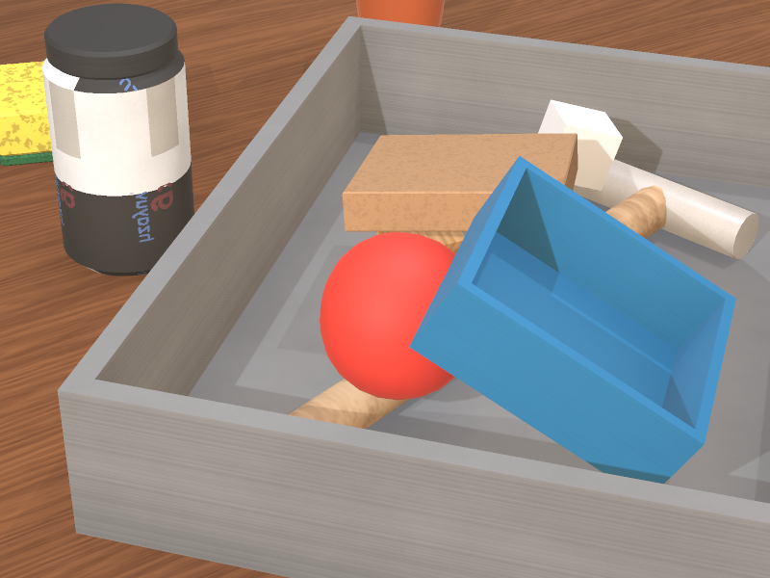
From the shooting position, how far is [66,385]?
1.954 feet

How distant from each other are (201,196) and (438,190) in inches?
8.46

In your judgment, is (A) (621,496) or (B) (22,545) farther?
(B) (22,545)

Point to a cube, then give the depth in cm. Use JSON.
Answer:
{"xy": [590, 140], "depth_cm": 81.6}

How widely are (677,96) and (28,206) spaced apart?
15.07 inches

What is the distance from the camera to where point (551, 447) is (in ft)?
2.235

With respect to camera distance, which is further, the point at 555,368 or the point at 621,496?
the point at 555,368

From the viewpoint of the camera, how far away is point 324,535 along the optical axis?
0.595 meters

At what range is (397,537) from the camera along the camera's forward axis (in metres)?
0.584

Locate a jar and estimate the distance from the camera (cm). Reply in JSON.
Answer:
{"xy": [118, 135], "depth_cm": 75.2}

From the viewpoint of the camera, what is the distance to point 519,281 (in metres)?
0.654

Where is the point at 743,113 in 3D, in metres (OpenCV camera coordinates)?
(0.208, -0.102, 0.869)

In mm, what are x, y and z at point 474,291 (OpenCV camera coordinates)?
(34, 1, 573)

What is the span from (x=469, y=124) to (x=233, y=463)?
0.391 metres

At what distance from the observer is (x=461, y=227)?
713mm

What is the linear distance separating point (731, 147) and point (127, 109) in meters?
0.360

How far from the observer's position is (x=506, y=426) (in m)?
0.694

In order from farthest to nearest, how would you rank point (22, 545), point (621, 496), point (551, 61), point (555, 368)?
point (551, 61) > point (22, 545) > point (555, 368) > point (621, 496)

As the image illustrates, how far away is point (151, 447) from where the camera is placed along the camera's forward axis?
59.5 centimetres
